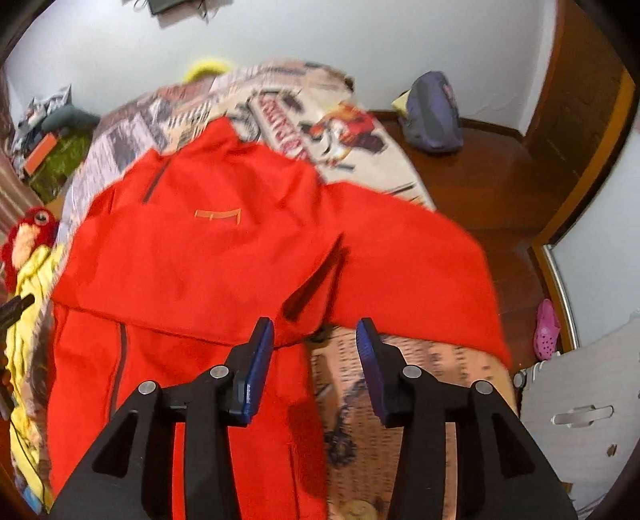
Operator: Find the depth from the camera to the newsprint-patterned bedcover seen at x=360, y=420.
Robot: 5.9 in, roughly.
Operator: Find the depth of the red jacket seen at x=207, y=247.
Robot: 9.1 in, roughly.
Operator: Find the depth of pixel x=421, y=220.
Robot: 9.8 in, roughly.
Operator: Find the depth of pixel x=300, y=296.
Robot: 7.3 in, roughly.
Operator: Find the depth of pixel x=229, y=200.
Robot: 10.3 in, roughly.
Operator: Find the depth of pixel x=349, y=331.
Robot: 7.5 in, roughly.
